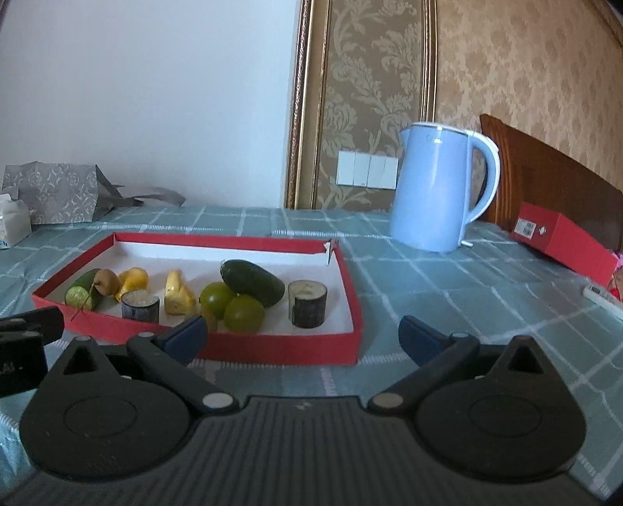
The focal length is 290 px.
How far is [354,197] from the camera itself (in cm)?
77.7

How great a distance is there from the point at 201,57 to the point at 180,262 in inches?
25.24

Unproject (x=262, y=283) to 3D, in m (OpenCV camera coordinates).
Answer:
(-0.036, 0.033, 0.263)

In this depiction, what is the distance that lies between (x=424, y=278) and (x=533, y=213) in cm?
43.8

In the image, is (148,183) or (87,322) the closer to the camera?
(87,322)

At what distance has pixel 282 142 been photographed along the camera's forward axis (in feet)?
2.58

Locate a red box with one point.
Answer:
[565, 241]

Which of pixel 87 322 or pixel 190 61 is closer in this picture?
pixel 87 322

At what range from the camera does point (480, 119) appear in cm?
79.5

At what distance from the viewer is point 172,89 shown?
0.68m

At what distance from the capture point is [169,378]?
0.208 ft

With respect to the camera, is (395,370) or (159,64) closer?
(395,370)

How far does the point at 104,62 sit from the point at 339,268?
91.0cm

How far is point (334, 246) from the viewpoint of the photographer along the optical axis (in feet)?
1.23

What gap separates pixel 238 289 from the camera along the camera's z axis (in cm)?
25.3

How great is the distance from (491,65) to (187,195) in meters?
1.15

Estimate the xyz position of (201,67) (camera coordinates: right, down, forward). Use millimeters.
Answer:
(-282, -504, 669)

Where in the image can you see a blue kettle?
[440, 191]

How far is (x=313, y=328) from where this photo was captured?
0.26 meters
